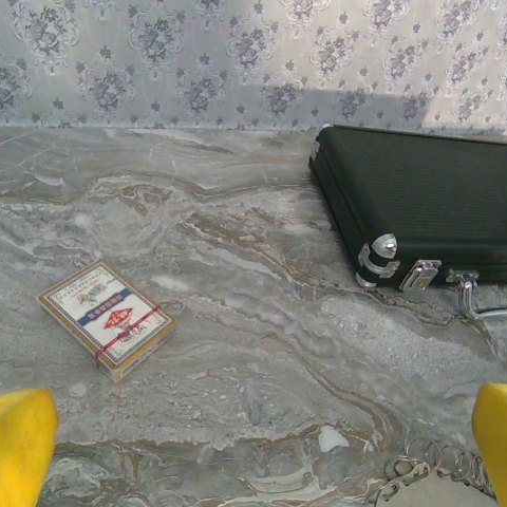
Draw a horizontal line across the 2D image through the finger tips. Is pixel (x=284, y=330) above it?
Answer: Yes.
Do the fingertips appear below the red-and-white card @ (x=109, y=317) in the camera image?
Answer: Yes.
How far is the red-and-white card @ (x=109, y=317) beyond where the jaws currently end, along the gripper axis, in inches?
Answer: The red-and-white card @ (x=109, y=317) is 7.3 inches ahead.
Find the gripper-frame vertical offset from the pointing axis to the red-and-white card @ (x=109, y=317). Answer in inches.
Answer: It's 4.0 inches down in the gripper's frame.
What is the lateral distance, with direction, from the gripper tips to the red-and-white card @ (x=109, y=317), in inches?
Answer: Just about 4.4 inches to the left.
